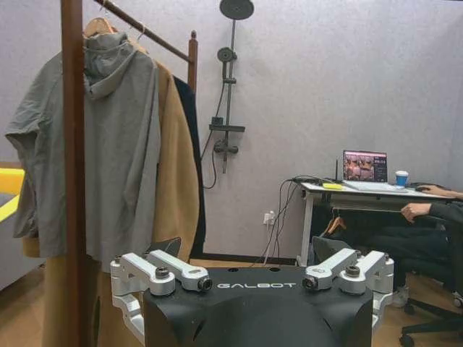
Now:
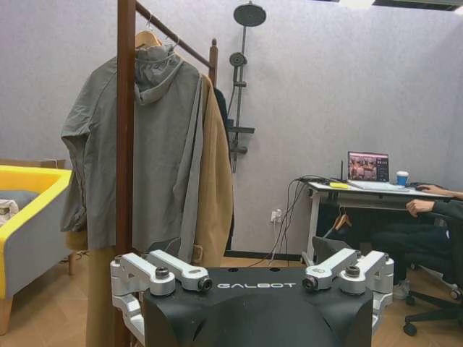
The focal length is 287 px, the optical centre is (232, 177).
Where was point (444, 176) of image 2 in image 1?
[447, 175]
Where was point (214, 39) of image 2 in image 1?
[193, 31]
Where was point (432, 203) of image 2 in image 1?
[429, 206]
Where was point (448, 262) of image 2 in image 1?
[448, 269]
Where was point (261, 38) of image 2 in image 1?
[251, 32]
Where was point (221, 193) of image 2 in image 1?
[184, 196]
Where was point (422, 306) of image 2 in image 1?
[421, 315]
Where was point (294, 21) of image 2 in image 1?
[286, 14]
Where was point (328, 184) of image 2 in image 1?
[321, 185]
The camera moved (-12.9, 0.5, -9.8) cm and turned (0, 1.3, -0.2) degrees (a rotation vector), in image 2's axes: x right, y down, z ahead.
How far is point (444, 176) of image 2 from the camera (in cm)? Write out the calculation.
Same point in image 1: (447, 175)
Lens distortion: small
With the camera's turn undone = (447, 175) rotated by (0, -1.3, 0.2) degrees = (437, 176)
Shift in x = 437 - 444 = -7 px, too small to triangulate
Depth: about 247.1 cm
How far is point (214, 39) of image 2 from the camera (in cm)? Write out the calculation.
Same point in image 1: (193, 31)
Lens distortion: small
With the camera's turn undone = (193, 31) rotated by (0, -1.3, 0.2) degrees = (187, 30)
Shift in x = 187 - 214 = -27 px
Pixels from centre = 187 - 232 = -45 px
Depth = (focal length * move right - pixels from centre * move ahead) / shift = (287 * (-12.9) - (-45) * (-9.8)) / (-27) = (-3702.3 - 441) / (-27) = -4143.3 / (-27) = 153.5 cm
